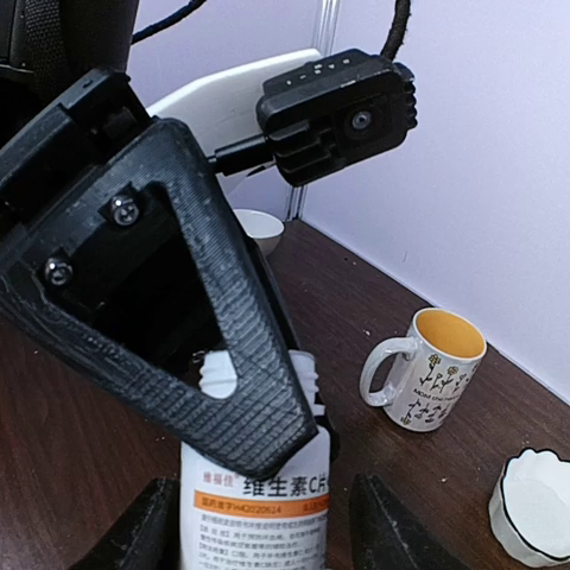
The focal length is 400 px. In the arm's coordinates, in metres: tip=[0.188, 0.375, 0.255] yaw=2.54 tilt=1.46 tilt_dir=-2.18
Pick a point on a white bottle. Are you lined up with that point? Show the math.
White bottle: at (241, 523)
Going straight down, the gripper lands at: (265, 498)
Offset right in the picture ≈ -0.007 m
Offset up in the picture ≈ -0.017 m
Picture right, in the arm's axes = (cos(yaw), sin(yaw)) = (cos(2.54), sin(2.54)) = (-0.824, 0.566)
Picture up, in the arm's axes = (-sin(yaw), cos(yaw)) = (-0.566, -0.824)
Move = offset right × picture right + offset up × picture up = -0.007 × (-0.824, 0.566) + (-0.017) × (-0.566, -0.824) = (0.015, 0.010) m
Target = tip + move = (0.188, 0.375) + (0.015, 0.010) = (0.203, 0.385) m
Length of the move = √(0.015² + 0.010²) = 0.018 m
Lined up (within 0.02 m)? 0.018 < 0.02, so yes
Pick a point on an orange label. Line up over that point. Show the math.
Orange label: at (222, 505)
Going straight down, the gripper lands at: (265, 498)
Offset right in the picture ≈ -0.011 m
Offset up in the picture ≈ -0.014 m
Picture right, in the arm's axes = (cos(yaw), sin(yaw)) = (cos(2.54), sin(2.54)) = (-0.824, 0.566)
Picture up, in the arm's axes = (-sin(yaw), cos(yaw)) = (-0.566, -0.824)
Move = offset right × picture right + offset up × picture up = -0.011 × (-0.824, 0.566) + (-0.014) × (-0.566, -0.824) = (0.017, 0.005) m
Target = tip + move = (0.188, 0.375) + (0.017, 0.005) = (0.205, 0.380) m
Length of the move = √(0.017² + 0.005²) = 0.018 m
Already lined up (within 0.02 m)? 0.018 < 0.02, so yes
